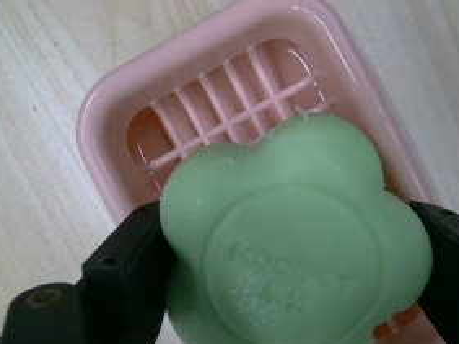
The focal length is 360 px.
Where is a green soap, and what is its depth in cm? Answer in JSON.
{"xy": [300, 243], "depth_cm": 6.8}
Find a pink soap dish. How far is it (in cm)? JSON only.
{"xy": [155, 93], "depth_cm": 10.6}
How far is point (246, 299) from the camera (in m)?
0.070
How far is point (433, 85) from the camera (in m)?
0.129
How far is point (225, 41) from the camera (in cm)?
10.2
